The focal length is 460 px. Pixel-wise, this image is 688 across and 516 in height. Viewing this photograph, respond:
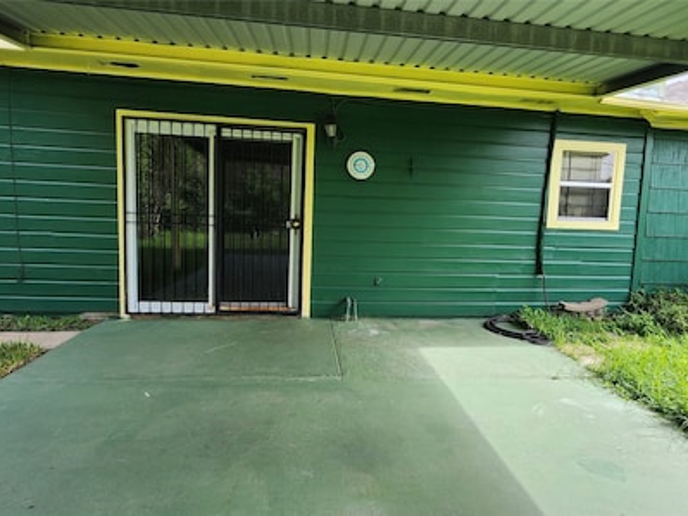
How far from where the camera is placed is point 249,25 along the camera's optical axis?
3.36 metres

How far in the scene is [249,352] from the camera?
3810 mm

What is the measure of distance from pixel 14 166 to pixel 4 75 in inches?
31.9

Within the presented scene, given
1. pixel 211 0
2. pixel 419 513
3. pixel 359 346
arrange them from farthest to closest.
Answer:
pixel 359 346 > pixel 211 0 > pixel 419 513

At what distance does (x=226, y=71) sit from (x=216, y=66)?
0.60 ft

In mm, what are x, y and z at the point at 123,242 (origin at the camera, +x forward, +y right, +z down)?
(4742, -2151, -152)

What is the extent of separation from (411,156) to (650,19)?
8.04 feet

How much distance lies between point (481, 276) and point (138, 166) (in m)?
3.77

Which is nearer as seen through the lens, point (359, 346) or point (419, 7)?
point (419, 7)

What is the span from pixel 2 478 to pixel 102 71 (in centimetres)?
358

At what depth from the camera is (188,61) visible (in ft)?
13.4

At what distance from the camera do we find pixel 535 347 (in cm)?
413

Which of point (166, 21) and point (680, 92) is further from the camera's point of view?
point (680, 92)

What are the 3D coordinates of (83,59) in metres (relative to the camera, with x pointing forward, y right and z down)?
(4.19, -2.23, -1.71)

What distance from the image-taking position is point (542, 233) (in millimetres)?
5089

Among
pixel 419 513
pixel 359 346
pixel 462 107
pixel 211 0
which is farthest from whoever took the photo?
pixel 462 107

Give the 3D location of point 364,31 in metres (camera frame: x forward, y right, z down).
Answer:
(3.08, 0.15, -1.50)

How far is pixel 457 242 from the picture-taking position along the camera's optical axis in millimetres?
5039

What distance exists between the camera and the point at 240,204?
4929 mm

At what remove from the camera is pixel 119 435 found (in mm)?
2492

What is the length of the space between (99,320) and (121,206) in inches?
44.5

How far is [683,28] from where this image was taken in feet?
9.62

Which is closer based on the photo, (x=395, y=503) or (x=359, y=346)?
(x=395, y=503)
